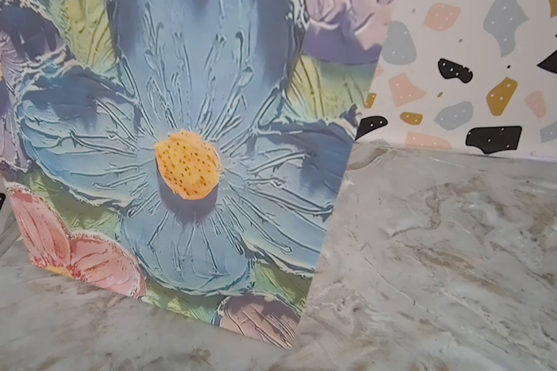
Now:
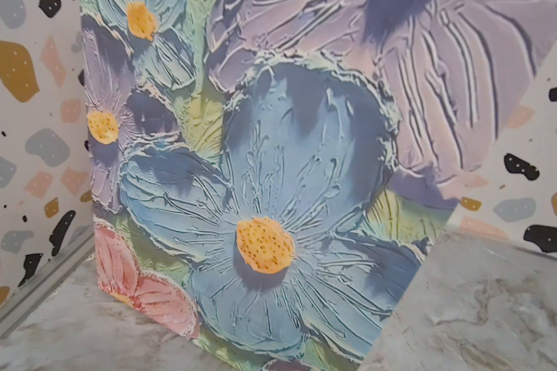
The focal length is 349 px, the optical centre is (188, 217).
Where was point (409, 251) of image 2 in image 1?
[338, 128]
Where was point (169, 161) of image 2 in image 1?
[65, 88]
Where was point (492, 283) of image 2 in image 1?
[441, 188]
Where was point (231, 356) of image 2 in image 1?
[184, 305]
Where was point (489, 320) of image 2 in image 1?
[442, 223]
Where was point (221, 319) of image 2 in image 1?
[164, 267]
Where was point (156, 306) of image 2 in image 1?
[96, 271]
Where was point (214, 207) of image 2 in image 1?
[127, 134]
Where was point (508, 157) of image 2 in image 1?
[442, 63]
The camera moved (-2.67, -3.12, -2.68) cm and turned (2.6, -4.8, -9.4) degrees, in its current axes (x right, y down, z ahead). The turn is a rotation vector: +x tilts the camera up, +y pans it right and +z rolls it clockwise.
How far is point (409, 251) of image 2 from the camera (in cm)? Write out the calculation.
In image 1: (338, 128)
Lens distortion: small, but non-square pixels can throw off triangulation
Estimated depth ~ 16.4 cm
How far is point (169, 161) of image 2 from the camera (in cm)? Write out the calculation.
In image 1: (65, 88)
Lens distortion: small, but non-square pixels can throw off triangulation
Estimated depth ~ 21.8 cm
